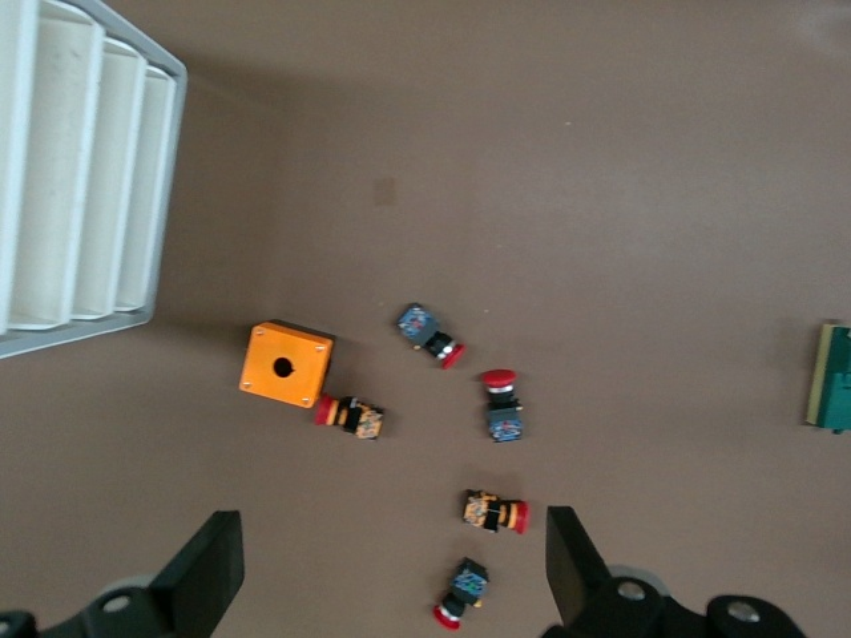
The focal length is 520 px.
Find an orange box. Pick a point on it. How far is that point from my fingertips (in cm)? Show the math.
Where the fingertips would meet: pixel (397, 519), depth ≈ 16.4 cm
Orange box: pixel (287, 355), depth ≈ 53.8 cm
Ahead = object depth - fingertip depth = 53.8 - 16.4 = 37.4 cm
Right of the fingertips ≈ -13.8 cm
Down from the fingertips ≈ -3.0 cm
Distance = √(ahead² + right² + down²) = √(37.4² + (-13.8)² + (-3.0)²) = 40.0 cm
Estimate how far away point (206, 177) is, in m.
0.567
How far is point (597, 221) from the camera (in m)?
0.577
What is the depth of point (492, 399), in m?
0.589
